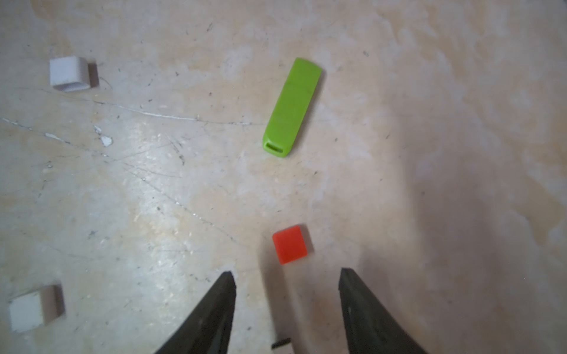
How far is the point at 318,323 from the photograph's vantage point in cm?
11.9

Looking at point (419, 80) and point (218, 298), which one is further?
point (419, 80)

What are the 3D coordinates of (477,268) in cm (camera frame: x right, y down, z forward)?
(12.1, 5.6, 12.5)

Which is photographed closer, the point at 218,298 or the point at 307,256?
the point at 218,298

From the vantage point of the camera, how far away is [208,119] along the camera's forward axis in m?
0.127

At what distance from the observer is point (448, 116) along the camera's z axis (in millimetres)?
131

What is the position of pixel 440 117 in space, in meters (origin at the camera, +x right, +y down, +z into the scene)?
(0.103, -0.035, 0.131)

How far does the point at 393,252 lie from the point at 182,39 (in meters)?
0.186

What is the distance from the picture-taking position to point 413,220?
126 mm

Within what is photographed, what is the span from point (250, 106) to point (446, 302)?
6.61 inches

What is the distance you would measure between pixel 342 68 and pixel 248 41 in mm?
65

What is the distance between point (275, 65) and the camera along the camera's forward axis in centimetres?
13.1

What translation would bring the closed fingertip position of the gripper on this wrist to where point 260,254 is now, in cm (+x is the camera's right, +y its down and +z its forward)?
(-1.6, -0.5, 2.6)

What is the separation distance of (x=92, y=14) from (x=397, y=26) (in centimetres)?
20.3

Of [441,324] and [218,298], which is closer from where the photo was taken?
[218,298]

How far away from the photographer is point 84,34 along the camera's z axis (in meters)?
0.128

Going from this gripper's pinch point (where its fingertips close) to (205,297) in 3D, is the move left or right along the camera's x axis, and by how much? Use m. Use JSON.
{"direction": "left", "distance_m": 0.031}

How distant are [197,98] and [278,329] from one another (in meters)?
0.143

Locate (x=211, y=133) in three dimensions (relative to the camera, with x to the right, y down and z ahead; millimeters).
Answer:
(-47, -24, 126)

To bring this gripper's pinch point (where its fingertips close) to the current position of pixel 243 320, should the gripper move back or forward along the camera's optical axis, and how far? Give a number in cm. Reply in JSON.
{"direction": "forward", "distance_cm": 2.3}

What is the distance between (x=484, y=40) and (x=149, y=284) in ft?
0.866

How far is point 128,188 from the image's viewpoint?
0.122 meters

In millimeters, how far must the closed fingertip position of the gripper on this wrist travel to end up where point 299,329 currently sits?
44

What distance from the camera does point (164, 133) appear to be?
0.410ft

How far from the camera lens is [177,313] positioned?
0.386 feet
